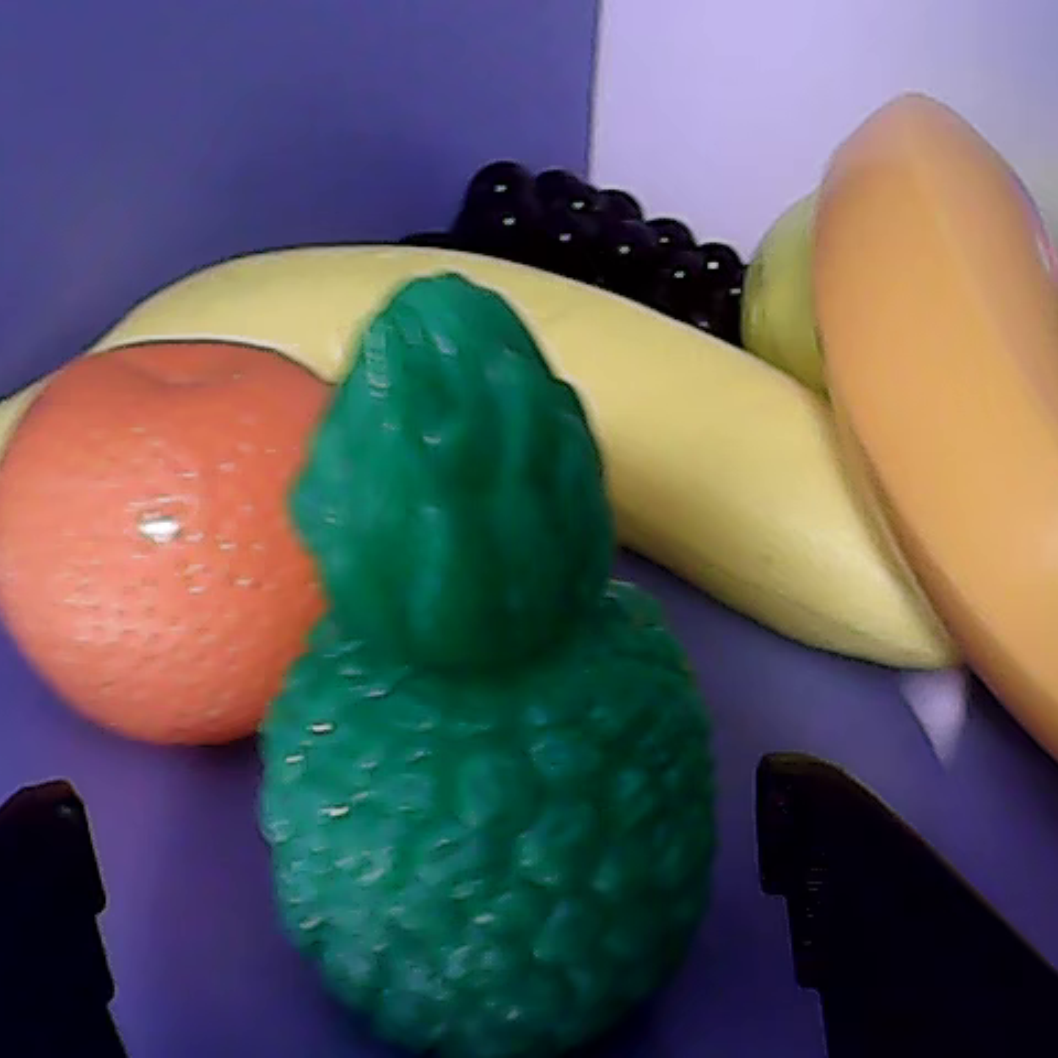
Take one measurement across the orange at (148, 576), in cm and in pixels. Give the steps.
Actual size ≈ 4.5 cm
Edges: (142, 738), (158, 346)
Size in the image = √((158 − 142)² + (738 − 346)²) = 392 px
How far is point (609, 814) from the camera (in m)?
0.111
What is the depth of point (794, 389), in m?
0.203
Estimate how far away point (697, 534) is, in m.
0.197
